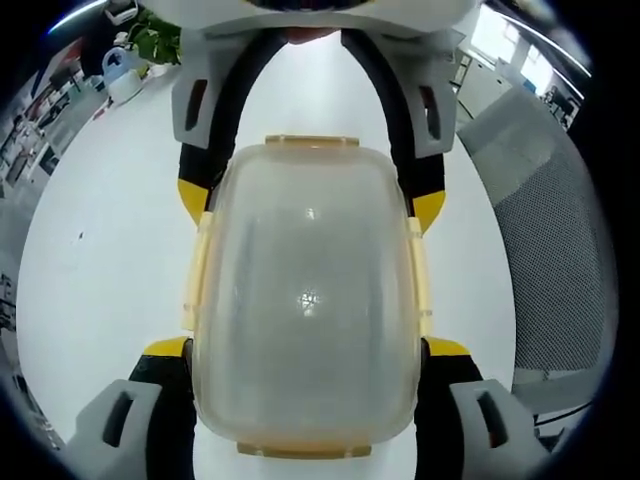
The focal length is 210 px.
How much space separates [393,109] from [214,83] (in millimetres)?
79

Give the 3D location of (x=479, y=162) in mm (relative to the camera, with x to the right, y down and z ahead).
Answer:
(272, -130, 252)

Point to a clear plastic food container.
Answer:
(306,300)

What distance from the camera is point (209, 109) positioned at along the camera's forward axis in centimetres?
7.0

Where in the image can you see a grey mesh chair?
(560, 250)

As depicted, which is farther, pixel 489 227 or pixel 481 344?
pixel 489 227

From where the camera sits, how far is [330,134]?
23.3cm

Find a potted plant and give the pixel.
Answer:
[155, 42]

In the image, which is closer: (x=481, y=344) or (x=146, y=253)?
(x=481, y=344)

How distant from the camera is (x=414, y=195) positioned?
0.107 meters

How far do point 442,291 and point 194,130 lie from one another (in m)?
0.216

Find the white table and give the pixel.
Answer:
[100,260]

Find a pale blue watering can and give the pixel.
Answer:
(121, 69)

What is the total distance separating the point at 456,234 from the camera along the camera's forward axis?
187 millimetres

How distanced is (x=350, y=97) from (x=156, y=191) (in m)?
0.308

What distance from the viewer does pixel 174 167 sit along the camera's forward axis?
0.697ft

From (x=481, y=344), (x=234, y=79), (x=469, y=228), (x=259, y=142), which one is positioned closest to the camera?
(x=234, y=79)

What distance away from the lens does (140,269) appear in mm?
162

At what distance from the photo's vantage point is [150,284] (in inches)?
6.20

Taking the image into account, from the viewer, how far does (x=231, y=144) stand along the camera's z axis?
0.099m

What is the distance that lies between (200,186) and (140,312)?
152mm

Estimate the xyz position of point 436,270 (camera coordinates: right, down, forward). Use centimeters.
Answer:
(11.3, 2.7, 17.2)
